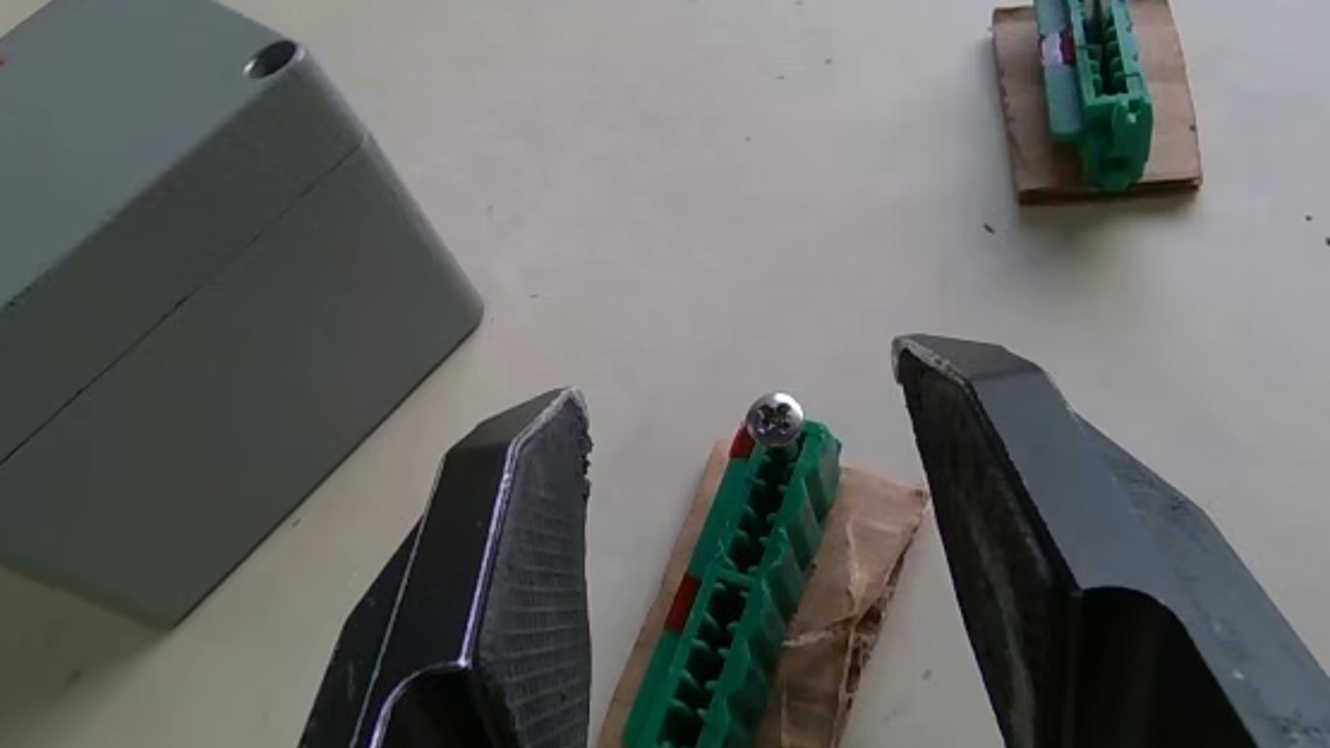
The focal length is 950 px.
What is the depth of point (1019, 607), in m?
0.071
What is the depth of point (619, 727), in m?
0.117
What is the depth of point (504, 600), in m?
0.069
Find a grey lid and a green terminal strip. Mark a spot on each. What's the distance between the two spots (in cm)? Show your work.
Grey lid: at (80, 188), depth ≈ 11.6 cm
Green terminal strip: at (703, 696), depth ≈ 11.0 cm
Gap in the image plane ≈ 9.8 cm
Depth gap = 11.6 − 11.0 = 0.6 cm
Straight-line distance = √(gap in the image plane² + depth gap²) = √(9.8² + 0.6²) = 9.8 cm
